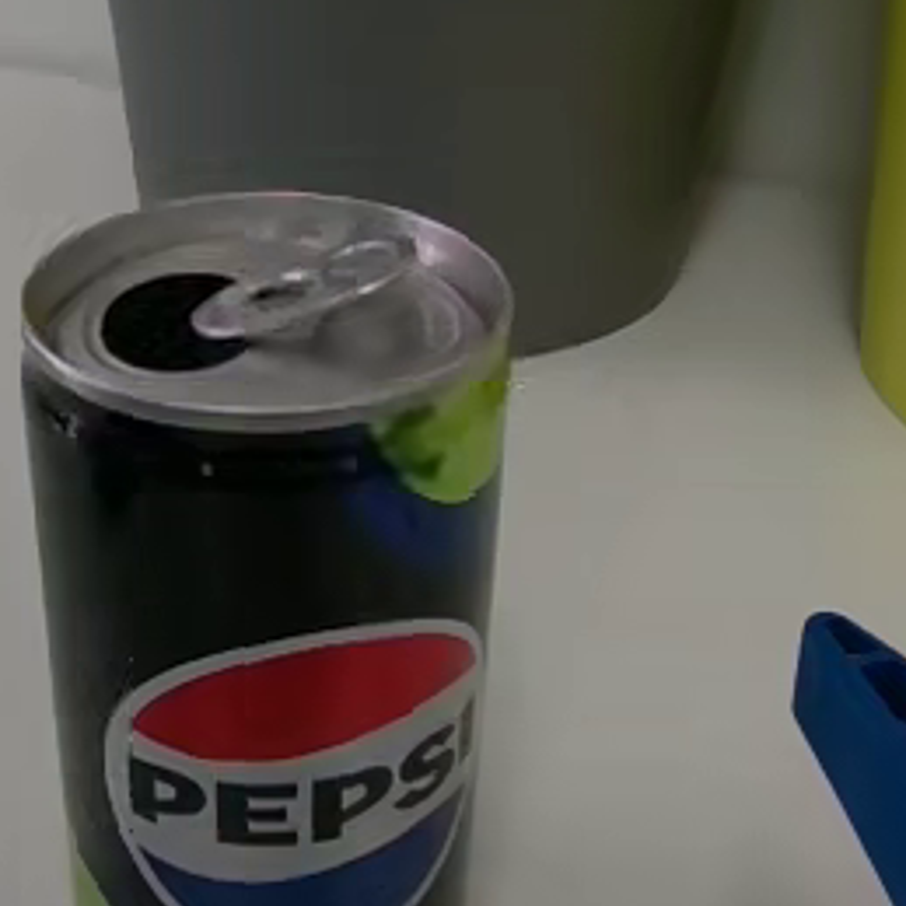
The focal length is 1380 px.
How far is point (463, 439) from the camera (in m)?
0.13
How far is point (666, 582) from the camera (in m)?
0.27
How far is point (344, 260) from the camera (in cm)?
15.0
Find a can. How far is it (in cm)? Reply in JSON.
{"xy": [267, 498], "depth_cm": 12.6}
